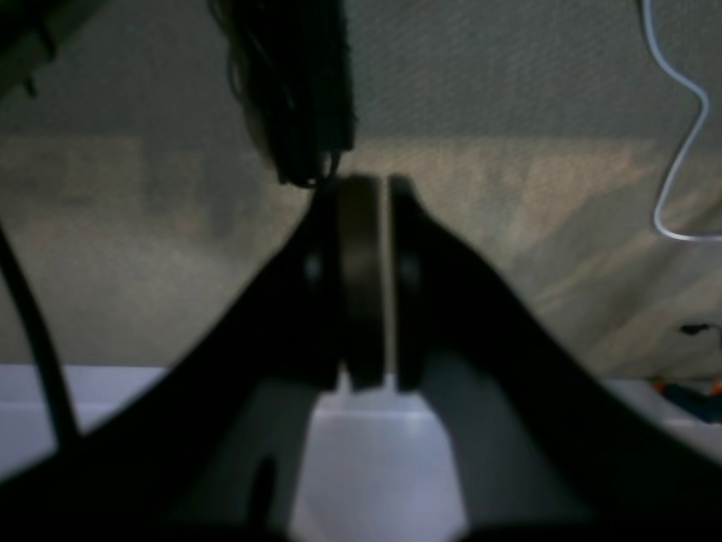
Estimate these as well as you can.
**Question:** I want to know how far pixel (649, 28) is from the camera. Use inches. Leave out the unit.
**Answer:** 20.4

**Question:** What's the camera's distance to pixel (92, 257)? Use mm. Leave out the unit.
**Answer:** 833

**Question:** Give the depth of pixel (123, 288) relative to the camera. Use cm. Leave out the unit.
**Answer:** 88.7

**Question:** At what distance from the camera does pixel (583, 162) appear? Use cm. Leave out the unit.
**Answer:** 65.1

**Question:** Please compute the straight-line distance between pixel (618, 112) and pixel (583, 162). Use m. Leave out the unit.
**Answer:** 0.076

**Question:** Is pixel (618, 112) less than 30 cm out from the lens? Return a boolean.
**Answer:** False

